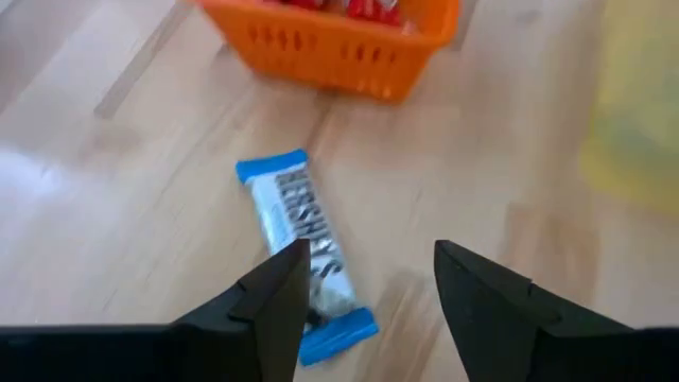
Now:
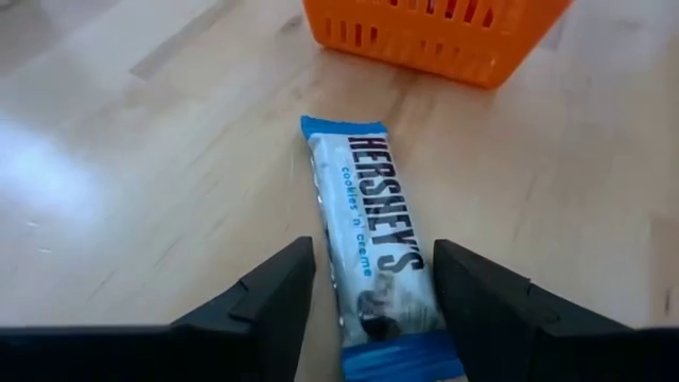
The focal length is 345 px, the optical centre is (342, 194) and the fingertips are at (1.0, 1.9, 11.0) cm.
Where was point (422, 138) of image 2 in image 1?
[339, 156]
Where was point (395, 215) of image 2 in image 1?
[318, 234]
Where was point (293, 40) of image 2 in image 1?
[228, 66]
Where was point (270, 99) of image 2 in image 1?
[214, 130]
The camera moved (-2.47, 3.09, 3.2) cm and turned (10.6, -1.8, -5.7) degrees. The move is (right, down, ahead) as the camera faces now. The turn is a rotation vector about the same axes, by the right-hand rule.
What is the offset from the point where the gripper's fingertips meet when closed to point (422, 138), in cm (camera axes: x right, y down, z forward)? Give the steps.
In image 1: (339, 156)
Lens distortion: small
Corrected for the turn = (339, 156) rotated by (-10.6, 1.8, 5.7) degrees = (350, 220)
Shift in y = 220 - 138 = 82 px
Pixels from centre = 220 - 194 = 26 px
Depth = (focal length * move down - pixels from centre * move ahead) / shift = (345 * 3.09 - 26 * 3.2) / 82 = (1066.05 - 83.2) / 82 = 982.85 / 82 = 12.0 cm
Right of the camera = (x - centre x) * depth / focal length = (422 - 342) * 12.0 / 345 = 2.8 cm
Down from the camera = (y - centre y) * depth / focal length = (138 - 194) * 12.0 / 345 = -1.9 cm
From the fingertips = (right, down, depth) - fingertips = (2.8, -1.9, 12.0) - (1.0, 1.9, 11.0) = (1.8, -3.8, 1.0) cm
Between the fingers? no
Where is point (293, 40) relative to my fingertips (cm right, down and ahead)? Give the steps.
In image 1: (228, 66)
Lens distortion: small
Corrected for the turn = (228, 66) rotated by (-10.6, 1.8, 5.7) degrees = (255, 126)
Shift in y = 126 - 40 = 86 px
Pixels from centre = 126 - 194 = -68 px
Depth = (focal length * move down - pixels from centre * move ahead) / shift = (345 * 3.09 - (-68) * 3.2) / 86 = (1066.05 - (-217.6)) / 86 = 1283.65 / 86 = 14.9 cm
Right of the camera = (x - centre x) * depth / focal length = (293 - 342) * 14.9 / 345 = -2.1 cm
Down from the camera = (y - centre y) * depth / focal length = (40 - 194) * 14.9 / 345 = -6.7 cm
From the fingertips = (right, down, depth) - fingertips = (-2.1, -6.7, 14.9) - (1.0, 1.9, 11.0) = (-3.1, -8.6, 3.9) cm
Between the fingers? no
